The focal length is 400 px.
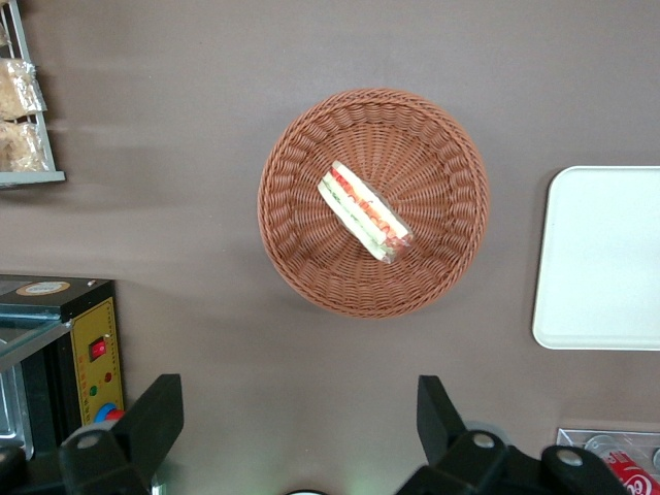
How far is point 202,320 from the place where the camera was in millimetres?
614

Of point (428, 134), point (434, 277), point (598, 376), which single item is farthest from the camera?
point (598, 376)

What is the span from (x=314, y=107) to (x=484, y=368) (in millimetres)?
455

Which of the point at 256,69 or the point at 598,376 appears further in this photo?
the point at 598,376

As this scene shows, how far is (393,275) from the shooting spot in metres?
0.571

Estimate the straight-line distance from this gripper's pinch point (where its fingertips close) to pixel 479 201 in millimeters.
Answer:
409

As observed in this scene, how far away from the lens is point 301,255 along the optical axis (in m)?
0.564

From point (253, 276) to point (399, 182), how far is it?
25.2 cm

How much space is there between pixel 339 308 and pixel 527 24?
17.26 inches

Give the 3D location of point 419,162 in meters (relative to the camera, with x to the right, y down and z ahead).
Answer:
(0.115, -0.121, 0.534)

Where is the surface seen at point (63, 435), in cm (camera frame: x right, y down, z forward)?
(-35.3, 24.0, 52.2)

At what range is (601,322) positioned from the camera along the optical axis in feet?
1.924

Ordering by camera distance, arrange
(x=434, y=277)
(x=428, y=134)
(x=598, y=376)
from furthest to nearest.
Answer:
1. (x=598, y=376)
2. (x=434, y=277)
3. (x=428, y=134)

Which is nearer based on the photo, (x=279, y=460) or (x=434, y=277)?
(x=434, y=277)

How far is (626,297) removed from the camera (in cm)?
57.7

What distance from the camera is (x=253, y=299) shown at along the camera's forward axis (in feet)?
1.978

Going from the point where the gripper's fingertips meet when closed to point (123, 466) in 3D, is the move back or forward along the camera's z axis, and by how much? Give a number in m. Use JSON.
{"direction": "back", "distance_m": 0.074}

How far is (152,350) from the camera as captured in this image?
628mm

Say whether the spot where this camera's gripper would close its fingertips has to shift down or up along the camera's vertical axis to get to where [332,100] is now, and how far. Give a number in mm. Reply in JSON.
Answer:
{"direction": "up", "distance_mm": 236}

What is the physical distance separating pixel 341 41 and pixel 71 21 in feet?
1.173

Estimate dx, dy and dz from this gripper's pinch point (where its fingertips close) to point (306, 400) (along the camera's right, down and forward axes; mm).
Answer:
(-30, 184, 474)

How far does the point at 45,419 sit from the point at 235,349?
0.252m

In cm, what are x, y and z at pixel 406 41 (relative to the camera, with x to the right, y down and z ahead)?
(9.6, -27.3, 51.5)

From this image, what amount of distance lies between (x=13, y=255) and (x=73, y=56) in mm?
307

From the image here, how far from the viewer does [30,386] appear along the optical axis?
503 mm

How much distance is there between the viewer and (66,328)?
498 millimetres

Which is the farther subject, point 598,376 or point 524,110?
point 598,376
